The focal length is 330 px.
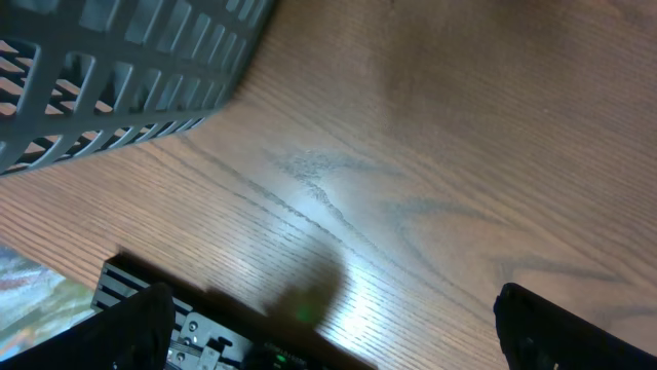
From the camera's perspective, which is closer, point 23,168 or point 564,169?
point 23,168

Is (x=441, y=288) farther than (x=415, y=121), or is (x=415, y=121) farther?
(x=441, y=288)

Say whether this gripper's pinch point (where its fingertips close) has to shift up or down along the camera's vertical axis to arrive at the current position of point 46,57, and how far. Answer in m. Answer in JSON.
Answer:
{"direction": "up", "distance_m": 0.079}

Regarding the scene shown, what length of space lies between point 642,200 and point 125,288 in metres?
0.487

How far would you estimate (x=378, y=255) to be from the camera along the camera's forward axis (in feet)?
1.048

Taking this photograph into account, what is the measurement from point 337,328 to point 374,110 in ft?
0.715

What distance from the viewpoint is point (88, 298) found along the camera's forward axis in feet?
1.212

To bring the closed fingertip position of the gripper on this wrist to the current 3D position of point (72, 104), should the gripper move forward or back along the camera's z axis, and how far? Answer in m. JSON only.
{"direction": "forward", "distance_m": 0.045}

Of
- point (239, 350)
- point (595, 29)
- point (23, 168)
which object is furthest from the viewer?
point (239, 350)

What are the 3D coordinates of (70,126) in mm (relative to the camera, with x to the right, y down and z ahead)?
(-115, -26, 146)

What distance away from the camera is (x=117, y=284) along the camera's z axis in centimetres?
34.0

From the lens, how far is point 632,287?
0.294 m

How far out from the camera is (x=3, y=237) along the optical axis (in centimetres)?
37.0

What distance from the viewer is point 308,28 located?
29.2 cm

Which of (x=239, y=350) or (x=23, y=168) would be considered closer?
(x=23, y=168)

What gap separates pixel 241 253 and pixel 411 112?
21.3 centimetres

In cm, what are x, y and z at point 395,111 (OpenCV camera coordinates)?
(5.8, -6.5, 29.5)

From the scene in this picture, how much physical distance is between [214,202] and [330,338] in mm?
181

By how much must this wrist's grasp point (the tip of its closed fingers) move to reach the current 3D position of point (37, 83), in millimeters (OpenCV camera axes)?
(-105, -70, 24)

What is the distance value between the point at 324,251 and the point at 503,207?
0.554 ft

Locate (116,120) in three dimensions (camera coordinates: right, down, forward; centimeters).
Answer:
(-11.1, -3.4, 17.2)

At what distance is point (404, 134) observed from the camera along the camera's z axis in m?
0.297

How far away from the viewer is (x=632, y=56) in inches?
10.39

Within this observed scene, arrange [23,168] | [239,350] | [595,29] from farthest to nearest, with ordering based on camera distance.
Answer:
[239,350] → [595,29] → [23,168]

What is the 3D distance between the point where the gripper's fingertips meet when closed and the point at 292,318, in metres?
0.270

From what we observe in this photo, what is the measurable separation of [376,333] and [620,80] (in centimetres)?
30.8

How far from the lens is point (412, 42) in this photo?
28.3 centimetres
